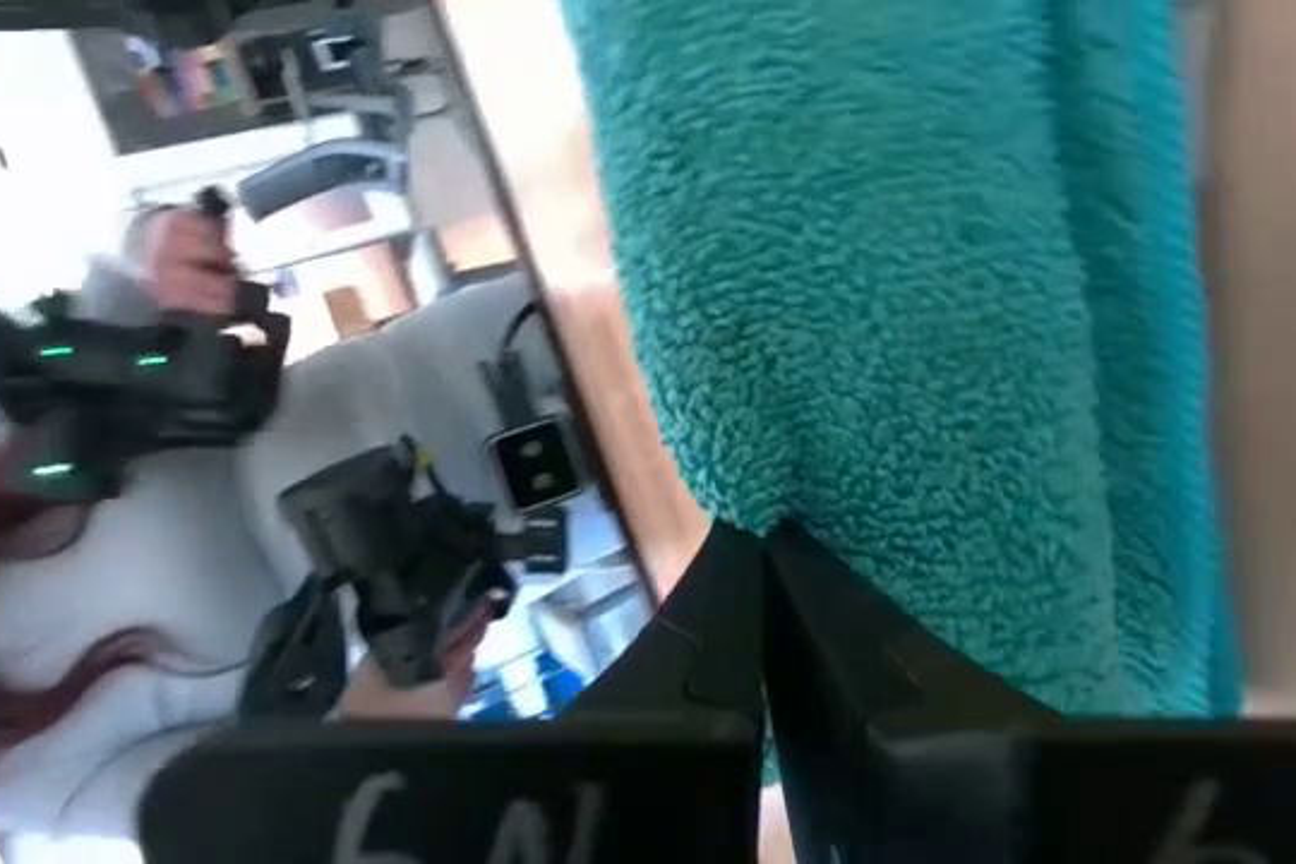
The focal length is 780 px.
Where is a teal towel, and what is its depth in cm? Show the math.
Position in the image: (896, 181)
Edge pixels: (647, 379), (1204, 328)
Size in the image = √((1204 - 647)² + (379 - 328)²) = 559 px
Physical size ≈ 7.0 cm
Distance = focal length × physical size / size in the image = 780 × 7.0 / 559 = 9.8 cm
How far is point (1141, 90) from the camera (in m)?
0.090
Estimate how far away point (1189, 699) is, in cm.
11.1
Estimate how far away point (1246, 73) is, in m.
0.087
